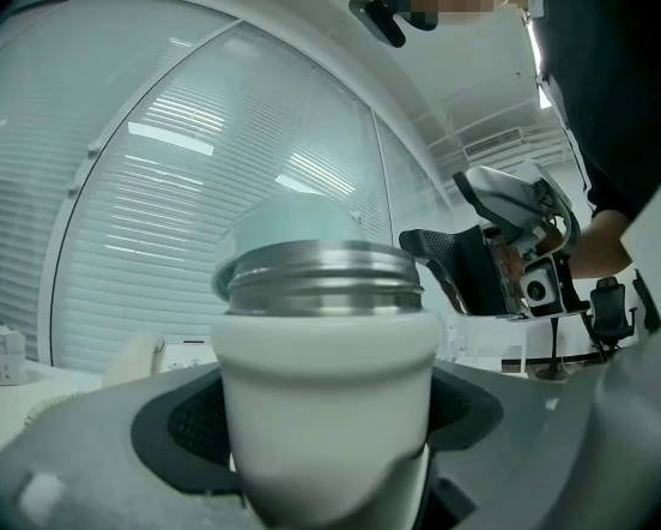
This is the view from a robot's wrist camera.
(1) Need depth of point column 223, row 130 from the camera. Use centimetres.
Solution: 40.3 centimetres or so.
(2) Do you think point column 175, row 164 or point column 238, row 136 is closer to the camera?
Solution: That would be point column 175, row 164.
(3) How much further from the camera does point column 345, row 180 appear to be than point column 234, row 174, in centimetres?
Solution: Approximately 31.2 centimetres.
(4) Range to point column 401, row 223, in centimetres?
Solution: 100.9 centimetres from the camera.
(5) How much distance separates the camera from point column 205, row 180, in centimetres?
Solution: 35.9 centimetres.
(6) How far is point column 234, row 174 from point column 345, row 180, in centimetres?
Solution: That's roughly 45.6 centimetres.
